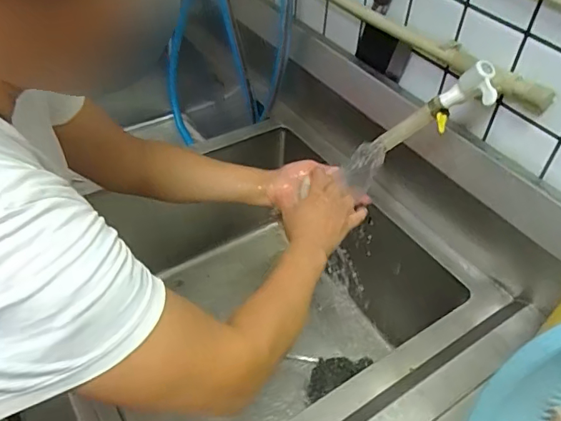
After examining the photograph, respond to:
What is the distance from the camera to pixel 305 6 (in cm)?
100.9

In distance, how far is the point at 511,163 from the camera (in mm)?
702

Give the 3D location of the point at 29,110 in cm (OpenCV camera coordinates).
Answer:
(-23.8, -9.5, 47.5)

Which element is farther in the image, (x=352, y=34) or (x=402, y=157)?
(x=352, y=34)

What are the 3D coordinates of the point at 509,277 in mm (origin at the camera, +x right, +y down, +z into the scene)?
(337, 99, 734)

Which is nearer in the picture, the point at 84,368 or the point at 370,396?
the point at 84,368

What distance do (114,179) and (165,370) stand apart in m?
0.350

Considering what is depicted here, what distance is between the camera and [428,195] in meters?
0.709

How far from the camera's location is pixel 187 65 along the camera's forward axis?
4.431ft

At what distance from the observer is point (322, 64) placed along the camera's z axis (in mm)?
946

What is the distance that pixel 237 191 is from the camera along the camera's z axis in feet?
2.383

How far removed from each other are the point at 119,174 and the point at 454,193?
46.0 cm

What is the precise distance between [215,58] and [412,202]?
32.08 inches

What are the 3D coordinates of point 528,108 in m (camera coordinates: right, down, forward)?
(0.329, -0.135, 0.663)

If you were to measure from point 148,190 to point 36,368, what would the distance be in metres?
0.387

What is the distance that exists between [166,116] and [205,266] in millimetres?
598

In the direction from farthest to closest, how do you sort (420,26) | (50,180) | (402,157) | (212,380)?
1. (420,26)
2. (402,157)
3. (212,380)
4. (50,180)

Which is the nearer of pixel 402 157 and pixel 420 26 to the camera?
pixel 402 157

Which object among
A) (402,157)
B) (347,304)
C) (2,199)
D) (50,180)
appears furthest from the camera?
(347,304)

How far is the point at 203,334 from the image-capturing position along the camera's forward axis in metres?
0.422

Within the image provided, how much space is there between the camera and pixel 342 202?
67.9 cm

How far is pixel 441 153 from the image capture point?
0.787 m

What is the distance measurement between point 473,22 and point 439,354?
1.513 feet
